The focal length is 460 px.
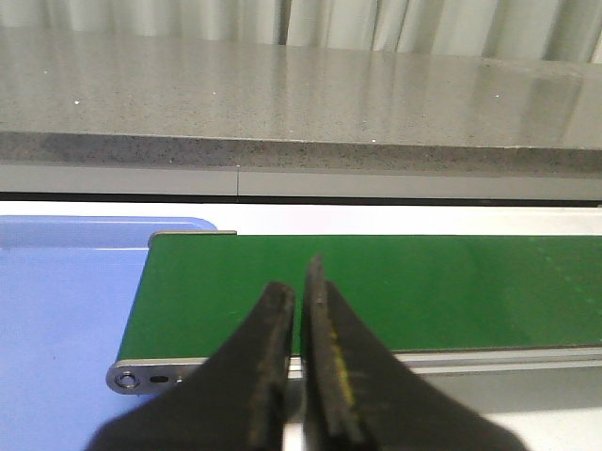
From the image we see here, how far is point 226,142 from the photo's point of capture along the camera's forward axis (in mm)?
577

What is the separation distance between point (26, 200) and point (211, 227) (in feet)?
0.84

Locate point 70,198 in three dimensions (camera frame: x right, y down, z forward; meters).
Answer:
(-0.296, -0.007, 0.593)

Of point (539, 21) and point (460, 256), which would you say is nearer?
point (460, 256)

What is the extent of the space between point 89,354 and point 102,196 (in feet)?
0.87

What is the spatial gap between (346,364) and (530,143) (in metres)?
0.66

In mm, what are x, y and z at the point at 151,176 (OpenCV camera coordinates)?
(-191, -36, 590)

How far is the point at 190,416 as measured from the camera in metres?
0.06

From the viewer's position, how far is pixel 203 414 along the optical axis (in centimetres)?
6.2

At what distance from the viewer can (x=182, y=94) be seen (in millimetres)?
718

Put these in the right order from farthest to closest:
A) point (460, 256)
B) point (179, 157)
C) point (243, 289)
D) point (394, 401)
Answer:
point (179, 157) → point (460, 256) → point (243, 289) → point (394, 401)

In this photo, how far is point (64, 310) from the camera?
0.42 m

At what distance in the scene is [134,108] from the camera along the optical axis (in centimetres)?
64.3

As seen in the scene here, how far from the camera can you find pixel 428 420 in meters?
0.06

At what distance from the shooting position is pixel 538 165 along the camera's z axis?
2.113 feet

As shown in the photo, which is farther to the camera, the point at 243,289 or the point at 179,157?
the point at 179,157

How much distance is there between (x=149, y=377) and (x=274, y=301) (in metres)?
0.24

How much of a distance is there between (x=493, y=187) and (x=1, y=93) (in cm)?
70.9

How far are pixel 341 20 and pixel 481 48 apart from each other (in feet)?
1.17

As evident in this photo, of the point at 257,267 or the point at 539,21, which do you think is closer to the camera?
the point at 257,267

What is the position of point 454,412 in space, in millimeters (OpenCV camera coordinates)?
(21, 29, 65)

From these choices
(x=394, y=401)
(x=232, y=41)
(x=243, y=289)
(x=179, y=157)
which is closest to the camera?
(x=394, y=401)

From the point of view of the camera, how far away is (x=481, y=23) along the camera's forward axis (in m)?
1.14
